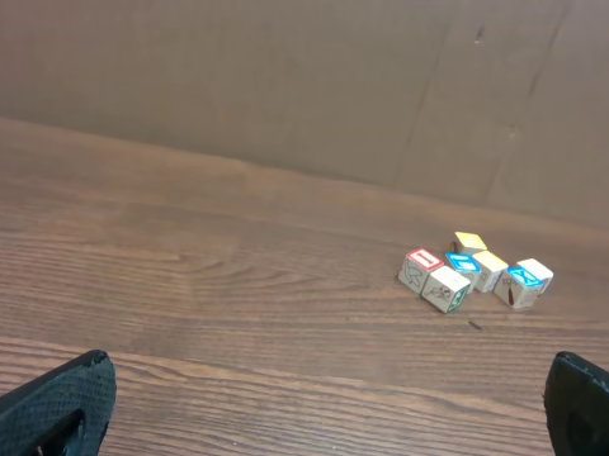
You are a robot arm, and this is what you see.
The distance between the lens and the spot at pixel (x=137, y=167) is 535 millimeters.
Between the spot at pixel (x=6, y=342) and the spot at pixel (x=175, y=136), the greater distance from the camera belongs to the spot at pixel (x=175, y=136).
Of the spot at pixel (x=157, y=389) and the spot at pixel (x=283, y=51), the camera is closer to the spot at pixel (x=157, y=389).
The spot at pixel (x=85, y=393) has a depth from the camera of 88 millimeters.
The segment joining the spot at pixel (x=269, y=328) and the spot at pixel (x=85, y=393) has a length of 251 millimeters.
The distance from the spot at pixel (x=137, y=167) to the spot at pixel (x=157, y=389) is 341 millimeters.
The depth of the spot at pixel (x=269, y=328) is 334 millimeters.
